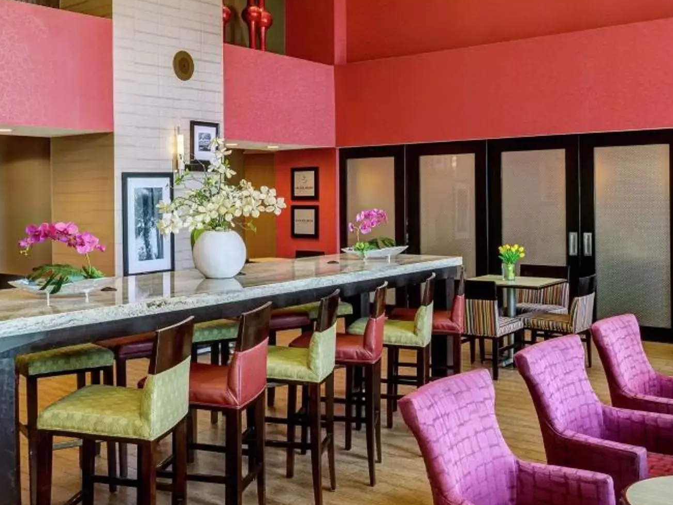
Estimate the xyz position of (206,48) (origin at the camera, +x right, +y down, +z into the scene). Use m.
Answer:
(-1.43, -2.22, 8.38)

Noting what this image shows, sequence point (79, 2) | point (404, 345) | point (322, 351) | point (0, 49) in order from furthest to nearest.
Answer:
1. point (79, 2)
2. point (0, 49)
3. point (404, 345)
4. point (322, 351)

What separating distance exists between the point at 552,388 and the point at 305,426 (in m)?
1.62

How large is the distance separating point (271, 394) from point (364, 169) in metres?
5.38

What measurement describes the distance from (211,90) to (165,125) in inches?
32.3

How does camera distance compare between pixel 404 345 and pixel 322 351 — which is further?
pixel 404 345

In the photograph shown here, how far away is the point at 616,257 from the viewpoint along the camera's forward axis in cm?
900

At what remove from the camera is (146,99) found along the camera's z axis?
25.3ft

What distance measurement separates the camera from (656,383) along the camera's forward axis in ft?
13.8

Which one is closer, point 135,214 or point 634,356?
point 634,356

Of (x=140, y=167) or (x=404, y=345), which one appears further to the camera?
(x=140, y=167)

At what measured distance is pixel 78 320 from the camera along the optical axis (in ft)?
9.67

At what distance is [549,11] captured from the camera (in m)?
9.38

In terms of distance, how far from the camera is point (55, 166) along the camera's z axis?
7.92 meters

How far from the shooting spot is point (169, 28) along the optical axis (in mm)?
7922

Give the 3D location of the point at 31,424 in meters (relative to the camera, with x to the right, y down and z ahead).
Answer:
(-1.38, 0.77, 3.42)

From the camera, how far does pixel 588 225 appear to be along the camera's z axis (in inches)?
358

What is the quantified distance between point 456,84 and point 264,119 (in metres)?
2.33

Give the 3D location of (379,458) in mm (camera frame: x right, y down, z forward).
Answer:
(232, 1207, 4752)

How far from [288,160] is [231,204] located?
7088mm

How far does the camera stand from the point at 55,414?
9.53 ft

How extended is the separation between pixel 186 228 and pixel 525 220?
246 inches

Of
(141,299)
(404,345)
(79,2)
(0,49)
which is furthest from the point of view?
(79,2)
